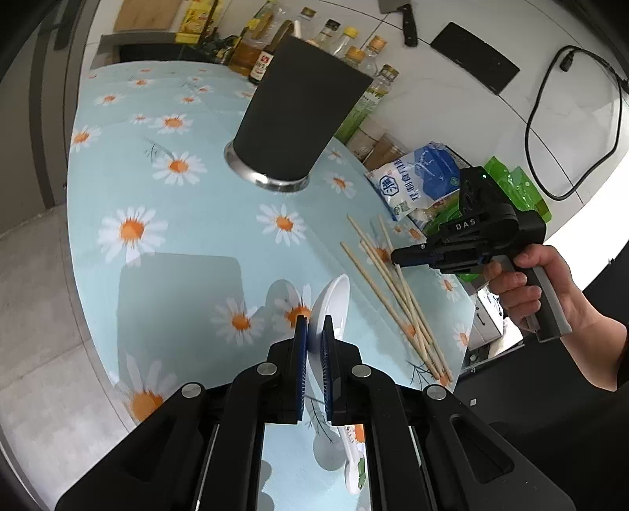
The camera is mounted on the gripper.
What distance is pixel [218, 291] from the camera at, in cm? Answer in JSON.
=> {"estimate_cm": 16.8}
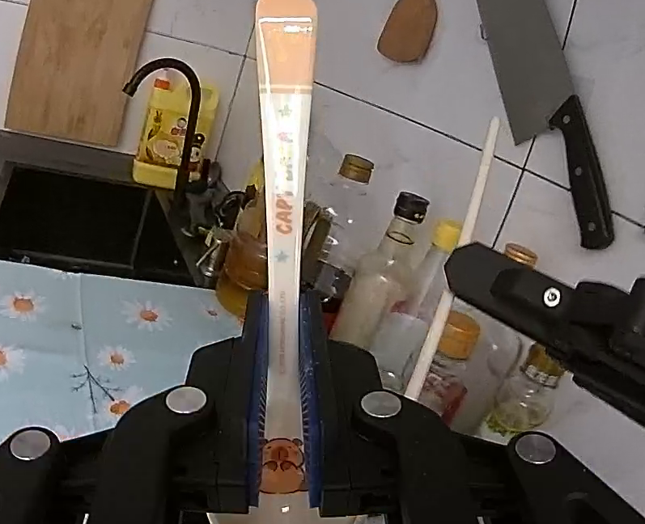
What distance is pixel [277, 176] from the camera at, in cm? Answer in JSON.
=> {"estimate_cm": 12.0}
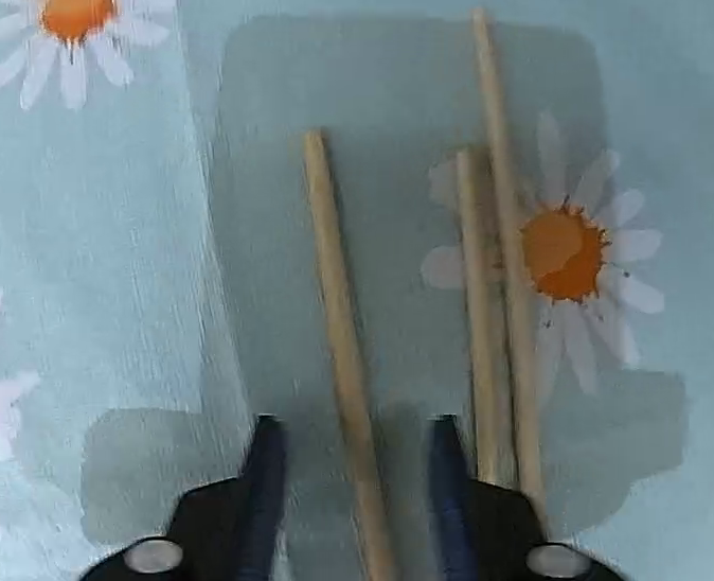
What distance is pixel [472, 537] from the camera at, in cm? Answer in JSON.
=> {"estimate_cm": 8.5}
